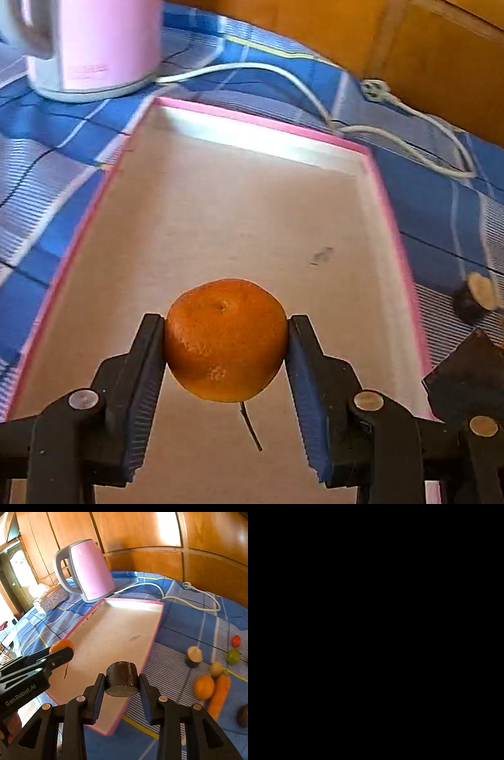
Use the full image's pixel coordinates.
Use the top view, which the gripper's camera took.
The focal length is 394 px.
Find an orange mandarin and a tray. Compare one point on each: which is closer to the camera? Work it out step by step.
Orange mandarin: at (225, 339), depth ~ 10.6 cm
Tray: at (124, 185), depth ~ 25.2 cm
Compare the depths: 10.6 < 25.2
Closer to the camera: orange mandarin
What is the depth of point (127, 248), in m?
0.23
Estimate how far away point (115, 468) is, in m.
0.06
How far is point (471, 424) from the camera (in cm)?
6.5
